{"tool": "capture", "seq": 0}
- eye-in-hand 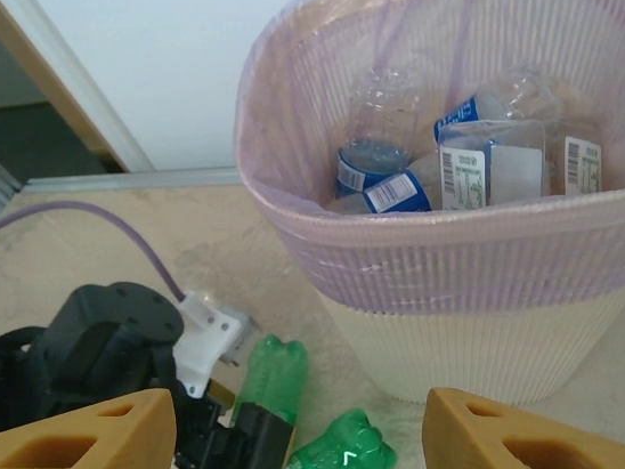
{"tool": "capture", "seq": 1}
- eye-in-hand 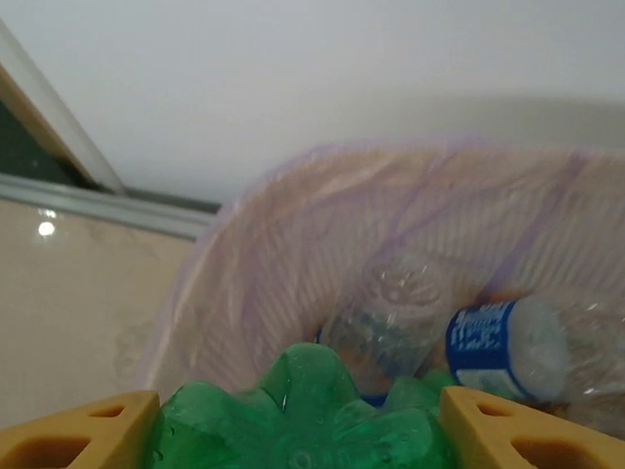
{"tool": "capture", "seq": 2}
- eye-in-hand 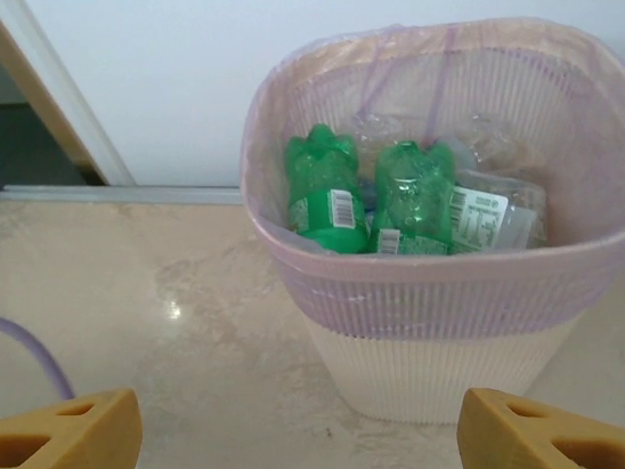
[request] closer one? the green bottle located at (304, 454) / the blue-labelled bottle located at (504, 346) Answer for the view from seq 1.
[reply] The green bottle is closer.
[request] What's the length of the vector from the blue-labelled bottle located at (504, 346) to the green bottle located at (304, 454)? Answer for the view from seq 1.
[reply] 19.4cm or so.
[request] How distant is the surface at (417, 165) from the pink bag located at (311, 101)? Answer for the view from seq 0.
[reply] Looks like 10.4cm.
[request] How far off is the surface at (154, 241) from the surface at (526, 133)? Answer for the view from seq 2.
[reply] Approximately 54.2cm.
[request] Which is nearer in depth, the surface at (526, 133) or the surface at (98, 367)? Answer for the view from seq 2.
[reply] The surface at (526, 133) is in front.
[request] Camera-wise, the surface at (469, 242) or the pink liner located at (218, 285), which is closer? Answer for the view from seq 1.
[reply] The pink liner located at (218, 285) sits closer.
